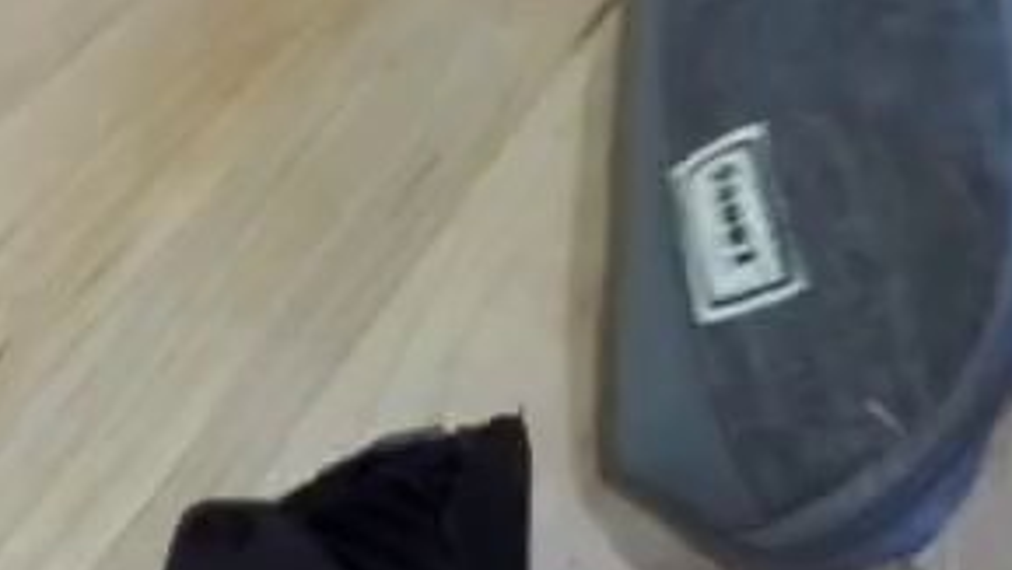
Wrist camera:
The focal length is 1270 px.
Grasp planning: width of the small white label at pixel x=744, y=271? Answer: 0.019 m
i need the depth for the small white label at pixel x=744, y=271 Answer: 0.240 m
